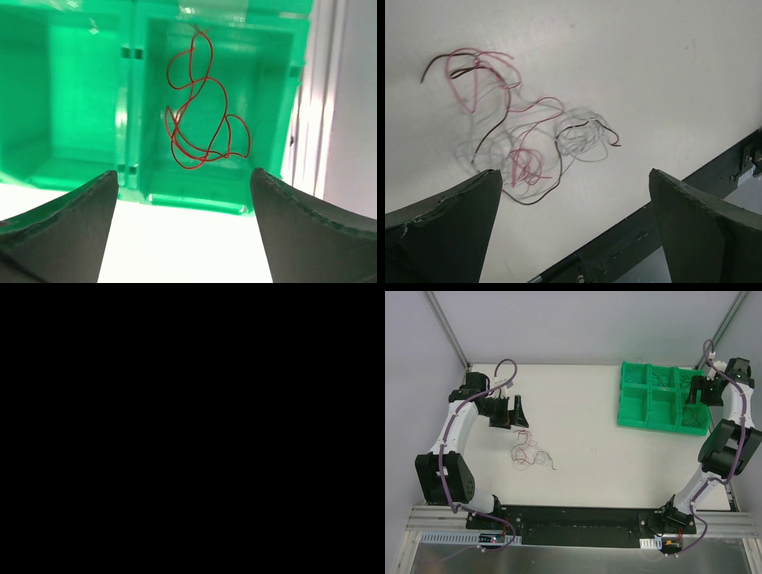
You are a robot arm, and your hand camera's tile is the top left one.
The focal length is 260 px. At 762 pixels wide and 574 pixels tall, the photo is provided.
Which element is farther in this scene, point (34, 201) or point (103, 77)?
point (34, 201)

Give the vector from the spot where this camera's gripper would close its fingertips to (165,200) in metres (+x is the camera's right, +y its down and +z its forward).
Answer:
(-0.020, 0.038, 0.096)

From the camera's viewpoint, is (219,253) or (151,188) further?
(219,253)

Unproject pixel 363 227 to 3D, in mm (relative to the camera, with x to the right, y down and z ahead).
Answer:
(45, 22, 65)

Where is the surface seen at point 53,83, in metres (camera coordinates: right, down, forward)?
(-0.144, -0.062, 0.270)

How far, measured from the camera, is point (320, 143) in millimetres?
295

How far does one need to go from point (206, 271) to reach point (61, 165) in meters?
0.216

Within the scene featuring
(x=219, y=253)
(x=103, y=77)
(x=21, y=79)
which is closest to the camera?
(x=21, y=79)

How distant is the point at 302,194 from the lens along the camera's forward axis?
0.101 m

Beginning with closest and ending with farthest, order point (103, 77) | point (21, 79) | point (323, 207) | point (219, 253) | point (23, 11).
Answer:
point (323, 207) → point (23, 11) → point (21, 79) → point (103, 77) → point (219, 253)

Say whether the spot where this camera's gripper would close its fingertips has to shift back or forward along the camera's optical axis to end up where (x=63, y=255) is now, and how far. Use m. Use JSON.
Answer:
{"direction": "back", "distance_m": 0.067}

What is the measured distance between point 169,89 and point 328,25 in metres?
0.192

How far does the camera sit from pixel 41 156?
0.272 metres

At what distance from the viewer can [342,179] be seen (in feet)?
0.900

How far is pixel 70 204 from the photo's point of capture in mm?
92

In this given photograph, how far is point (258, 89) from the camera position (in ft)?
0.836

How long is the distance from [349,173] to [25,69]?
0.334 metres

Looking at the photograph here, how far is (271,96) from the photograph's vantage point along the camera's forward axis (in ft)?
0.700

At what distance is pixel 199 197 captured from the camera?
246mm

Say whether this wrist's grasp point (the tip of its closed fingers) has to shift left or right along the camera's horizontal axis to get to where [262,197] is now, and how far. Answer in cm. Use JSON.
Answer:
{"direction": "right", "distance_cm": 3.9}

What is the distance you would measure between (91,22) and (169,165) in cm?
15.7

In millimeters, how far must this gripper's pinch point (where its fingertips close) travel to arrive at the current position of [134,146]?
68

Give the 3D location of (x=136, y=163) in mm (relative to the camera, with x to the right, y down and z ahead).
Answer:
(-42, 18, 206)

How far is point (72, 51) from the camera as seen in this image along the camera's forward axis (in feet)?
0.855

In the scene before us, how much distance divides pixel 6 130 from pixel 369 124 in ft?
1.085

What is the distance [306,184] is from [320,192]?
0.070ft
